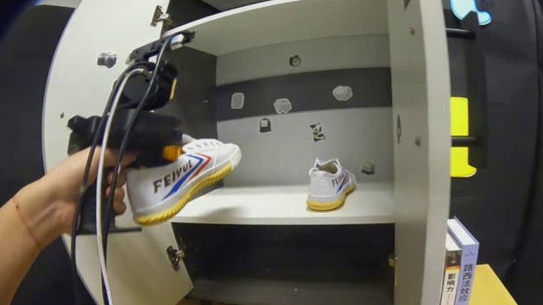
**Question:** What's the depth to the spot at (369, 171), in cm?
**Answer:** 66.3 cm

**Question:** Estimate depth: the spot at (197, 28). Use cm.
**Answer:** 53.1 cm

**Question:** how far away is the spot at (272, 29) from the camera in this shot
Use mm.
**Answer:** 595 mm

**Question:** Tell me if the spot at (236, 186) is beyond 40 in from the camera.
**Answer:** nope

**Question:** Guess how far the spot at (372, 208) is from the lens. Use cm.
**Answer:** 44.6 cm

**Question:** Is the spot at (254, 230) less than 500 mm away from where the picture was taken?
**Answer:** nope

